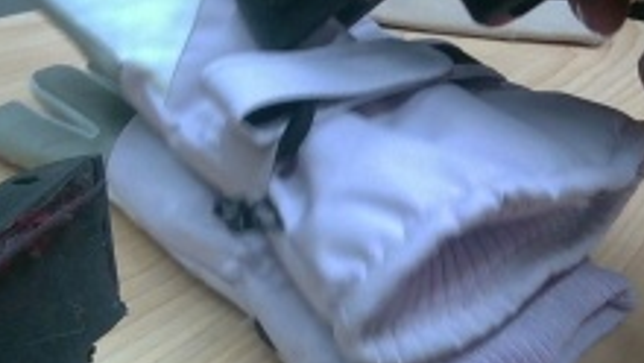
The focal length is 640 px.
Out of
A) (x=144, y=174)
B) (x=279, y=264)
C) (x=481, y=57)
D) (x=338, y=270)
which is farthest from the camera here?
(x=481, y=57)

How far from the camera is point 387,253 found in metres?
0.137

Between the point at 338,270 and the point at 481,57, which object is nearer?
the point at 338,270

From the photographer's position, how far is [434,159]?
5.94 inches

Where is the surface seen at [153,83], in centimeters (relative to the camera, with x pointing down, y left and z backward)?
(-3.1, 5.2, -20.2)

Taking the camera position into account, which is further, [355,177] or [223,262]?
[223,262]

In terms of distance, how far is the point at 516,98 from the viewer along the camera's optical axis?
0.172 m

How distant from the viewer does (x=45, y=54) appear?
41.0 cm

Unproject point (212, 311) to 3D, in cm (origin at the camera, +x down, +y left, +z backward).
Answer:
(4.0, 3.3, -19.8)

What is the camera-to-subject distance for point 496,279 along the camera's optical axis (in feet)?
0.510

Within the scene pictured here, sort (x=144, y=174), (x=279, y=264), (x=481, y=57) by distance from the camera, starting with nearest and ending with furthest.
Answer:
(x=279, y=264)
(x=144, y=174)
(x=481, y=57)

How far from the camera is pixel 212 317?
19.6cm

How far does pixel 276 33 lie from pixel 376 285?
0.281 feet

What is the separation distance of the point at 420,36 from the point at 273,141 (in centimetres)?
28.7

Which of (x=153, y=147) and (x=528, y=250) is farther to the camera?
(x=153, y=147)

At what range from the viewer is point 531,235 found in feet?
0.520

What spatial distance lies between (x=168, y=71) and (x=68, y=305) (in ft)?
0.429

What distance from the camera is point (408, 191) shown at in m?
0.142

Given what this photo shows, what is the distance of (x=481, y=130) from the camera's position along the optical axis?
0.158m

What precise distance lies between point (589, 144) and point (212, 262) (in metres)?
0.112

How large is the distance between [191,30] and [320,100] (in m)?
0.061

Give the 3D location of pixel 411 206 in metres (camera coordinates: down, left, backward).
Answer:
(0.005, -0.020, -0.140)

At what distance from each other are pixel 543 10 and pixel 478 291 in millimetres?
341
